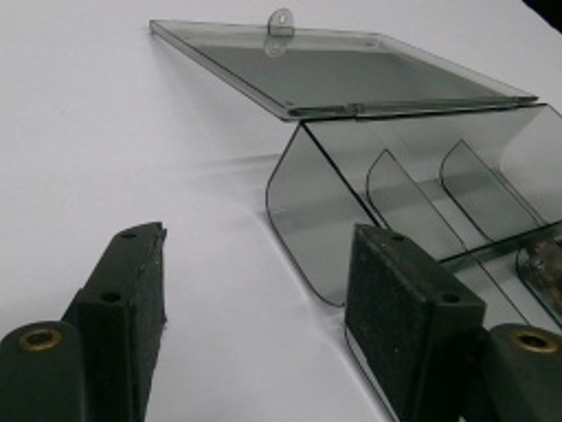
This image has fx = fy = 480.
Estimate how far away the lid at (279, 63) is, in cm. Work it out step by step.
Physical size ≈ 15.6 cm
Endpoints: (152, 30), (456, 109)
Size in the image = √((456 - 152)² + (109 - 30)²) = 314 px
Distance = focal length × physical size / size in the image = 480 × 15.6 / 314 = 23.8 cm
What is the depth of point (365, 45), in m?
0.323
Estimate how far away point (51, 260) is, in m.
0.159
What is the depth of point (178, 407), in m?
0.145
